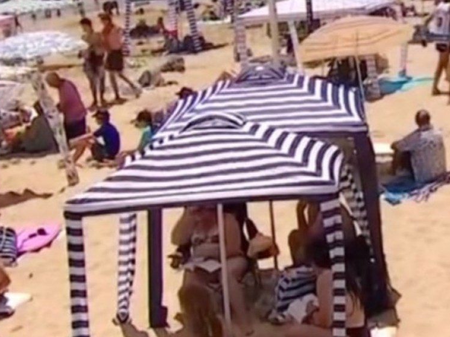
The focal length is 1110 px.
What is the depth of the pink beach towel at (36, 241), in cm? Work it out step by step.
Edge pixels: (16, 242), (60, 231)
Actual span ≈ 36.7 cm
Span in the image = sqrt((60 - 16)^2 + (242 - 231)^2) = 45 px
Depth = focal length * actual span / span in the image = 1110 * 36.7 / 45 = 905.3 cm
